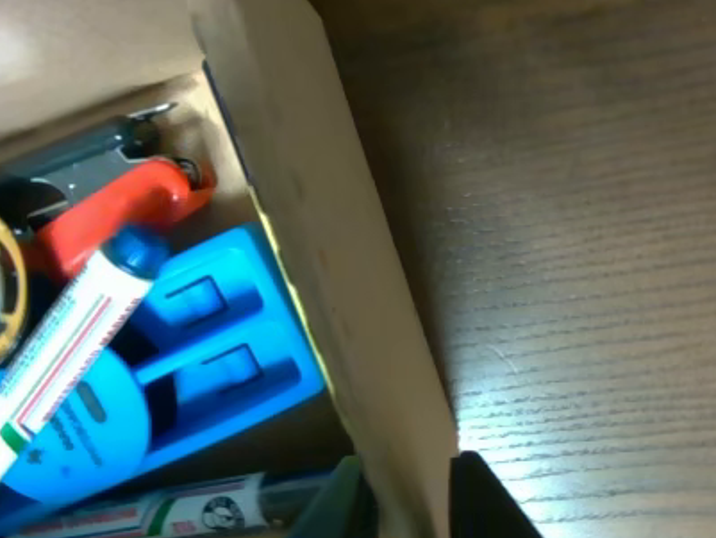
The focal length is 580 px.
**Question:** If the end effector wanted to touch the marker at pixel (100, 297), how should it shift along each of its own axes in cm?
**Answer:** left 7.2, up 1.3, forward 4.8

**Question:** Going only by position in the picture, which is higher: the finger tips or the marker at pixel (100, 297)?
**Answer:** the marker at pixel (100, 297)

